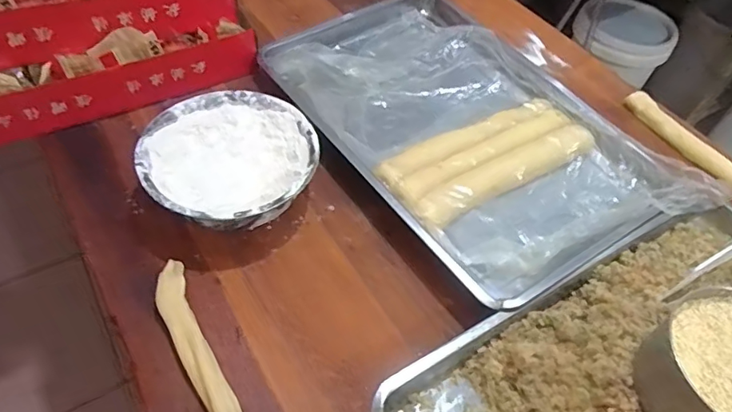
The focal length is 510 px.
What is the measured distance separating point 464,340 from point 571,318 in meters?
0.124

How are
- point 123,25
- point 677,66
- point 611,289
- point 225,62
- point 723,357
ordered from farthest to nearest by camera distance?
point 677,66
point 225,62
point 123,25
point 611,289
point 723,357

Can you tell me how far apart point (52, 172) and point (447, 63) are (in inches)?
48.50

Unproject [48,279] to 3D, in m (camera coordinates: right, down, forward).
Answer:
(-0.778, 0.179, 1.254)

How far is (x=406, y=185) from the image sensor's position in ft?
2.320

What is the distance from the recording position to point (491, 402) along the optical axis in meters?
0.555

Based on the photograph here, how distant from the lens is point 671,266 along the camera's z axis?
2.050 ft

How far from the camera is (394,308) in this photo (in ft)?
2.082

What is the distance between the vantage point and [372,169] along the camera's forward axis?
716 millimetres

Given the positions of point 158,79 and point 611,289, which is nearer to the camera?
point 611,289

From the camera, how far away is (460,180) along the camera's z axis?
73.4 centimetres

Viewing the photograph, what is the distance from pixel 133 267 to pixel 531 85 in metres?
0.665

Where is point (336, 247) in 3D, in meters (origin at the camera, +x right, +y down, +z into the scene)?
(-0.040, 0.056, 0.677)

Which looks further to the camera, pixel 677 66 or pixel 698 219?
pixel 677 66

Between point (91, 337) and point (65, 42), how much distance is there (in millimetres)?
745

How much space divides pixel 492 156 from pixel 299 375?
16.65 inches

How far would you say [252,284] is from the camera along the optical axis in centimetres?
63.4

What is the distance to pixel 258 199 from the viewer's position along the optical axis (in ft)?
2.138

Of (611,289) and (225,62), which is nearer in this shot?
(611,289)

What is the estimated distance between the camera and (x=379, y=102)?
86.4cm

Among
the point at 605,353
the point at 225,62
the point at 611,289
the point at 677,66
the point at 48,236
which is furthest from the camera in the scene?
the point at 677,66

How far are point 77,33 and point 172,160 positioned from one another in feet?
0.801

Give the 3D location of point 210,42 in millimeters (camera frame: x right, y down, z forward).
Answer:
(-247, -260, 814)
